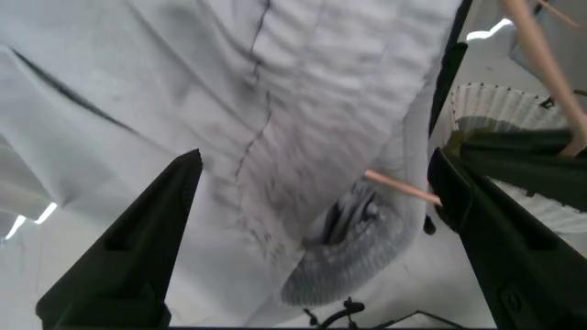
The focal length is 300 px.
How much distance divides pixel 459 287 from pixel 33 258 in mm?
1859

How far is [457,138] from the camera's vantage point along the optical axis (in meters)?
0.803

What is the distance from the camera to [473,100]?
987 mm

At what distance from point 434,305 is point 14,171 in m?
1.751

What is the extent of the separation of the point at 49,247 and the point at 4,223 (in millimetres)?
276

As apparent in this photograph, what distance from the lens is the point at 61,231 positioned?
1.432m

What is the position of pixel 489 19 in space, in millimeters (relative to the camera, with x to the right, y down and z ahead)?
(1019, -764, 1539)

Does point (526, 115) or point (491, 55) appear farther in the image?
point (491, 55)

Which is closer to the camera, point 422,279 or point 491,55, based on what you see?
point 422,279

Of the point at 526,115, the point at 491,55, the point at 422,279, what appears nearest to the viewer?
the point at 526,115

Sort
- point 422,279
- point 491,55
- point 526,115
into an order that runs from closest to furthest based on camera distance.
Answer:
point 526,115, point 422,279, point 491,55

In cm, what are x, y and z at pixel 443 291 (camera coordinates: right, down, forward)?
(54.5, 45.8, 107.5)

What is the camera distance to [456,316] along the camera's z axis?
1.034m

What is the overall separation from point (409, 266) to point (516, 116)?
0.636 meters

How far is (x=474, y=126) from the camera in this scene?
1.076 metres

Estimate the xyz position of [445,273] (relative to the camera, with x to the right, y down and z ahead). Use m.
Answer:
(0.565, 0.401, 1.102)

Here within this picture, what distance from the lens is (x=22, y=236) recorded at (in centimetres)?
145.0

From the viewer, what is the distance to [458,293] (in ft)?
3.500

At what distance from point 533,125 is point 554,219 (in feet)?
1.063

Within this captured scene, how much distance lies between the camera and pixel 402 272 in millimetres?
1123

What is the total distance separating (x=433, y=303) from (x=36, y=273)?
1.710m

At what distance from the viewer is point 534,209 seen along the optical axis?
78.5 cm
